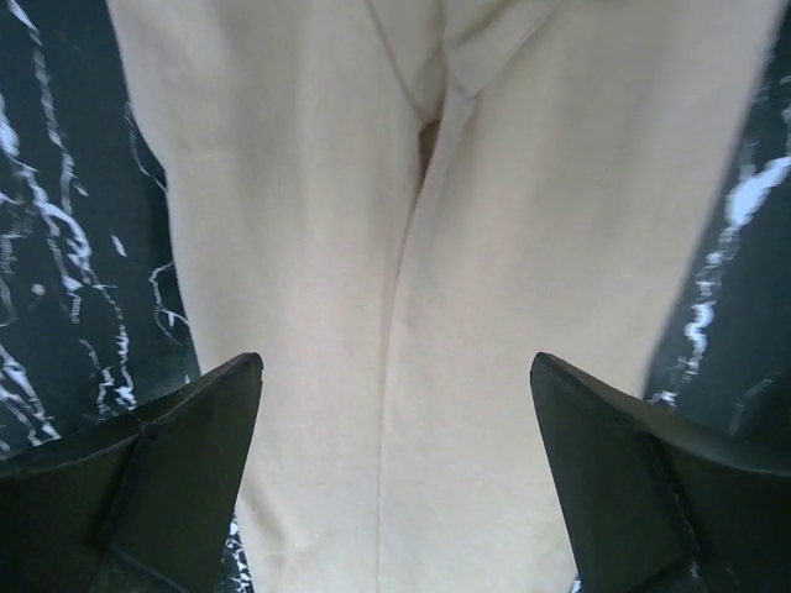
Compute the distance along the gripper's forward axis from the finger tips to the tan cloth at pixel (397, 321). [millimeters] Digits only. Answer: 50
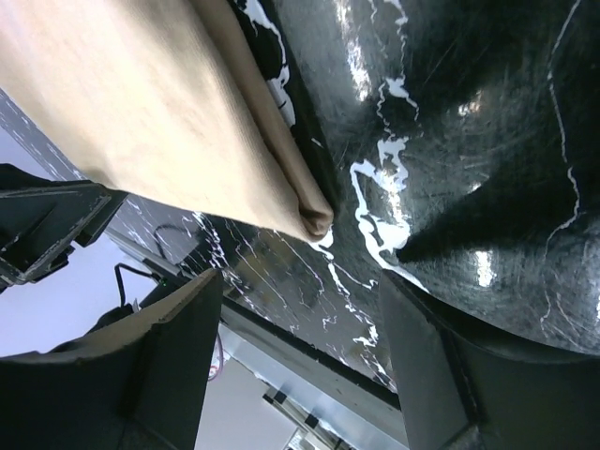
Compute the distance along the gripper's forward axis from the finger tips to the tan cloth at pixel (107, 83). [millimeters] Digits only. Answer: 69
